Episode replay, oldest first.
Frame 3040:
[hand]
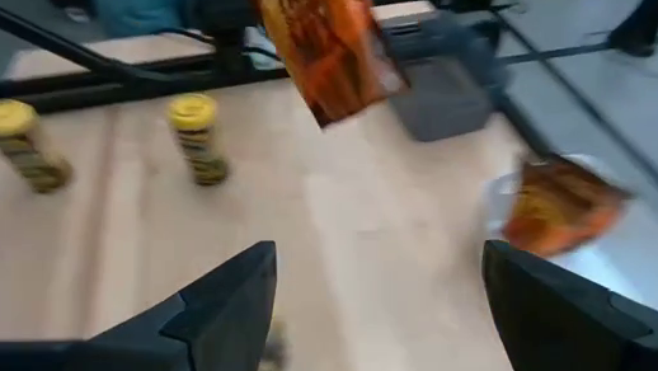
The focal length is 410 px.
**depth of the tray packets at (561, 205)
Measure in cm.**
34.9 centimetres

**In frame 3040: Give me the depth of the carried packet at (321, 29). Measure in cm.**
22.4 centimetres

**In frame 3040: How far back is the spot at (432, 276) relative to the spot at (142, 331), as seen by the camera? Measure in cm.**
36.3 centimetres

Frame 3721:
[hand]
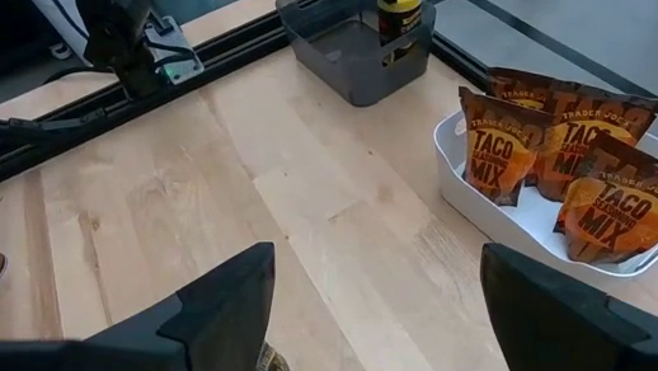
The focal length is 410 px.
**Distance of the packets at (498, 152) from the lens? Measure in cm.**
35.5 centimetres

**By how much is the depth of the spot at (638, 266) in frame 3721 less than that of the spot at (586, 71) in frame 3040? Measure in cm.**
179.8 centimetres

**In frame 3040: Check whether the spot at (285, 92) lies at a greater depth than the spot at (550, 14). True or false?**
False

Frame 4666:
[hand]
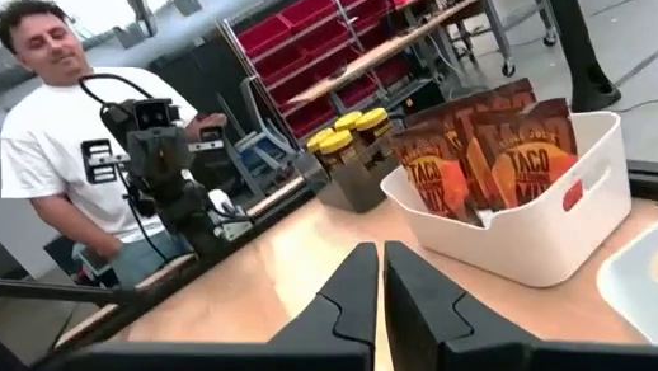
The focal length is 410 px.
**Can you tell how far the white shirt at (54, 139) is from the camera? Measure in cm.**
101.3 centimetres

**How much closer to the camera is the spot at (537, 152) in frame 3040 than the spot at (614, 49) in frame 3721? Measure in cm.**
119.8 centimetres

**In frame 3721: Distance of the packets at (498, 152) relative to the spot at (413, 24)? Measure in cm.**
21.0 centimetres

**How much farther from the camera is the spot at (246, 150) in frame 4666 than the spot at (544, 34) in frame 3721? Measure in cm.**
155.8 centimetres

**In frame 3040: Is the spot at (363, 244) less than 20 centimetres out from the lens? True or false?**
False

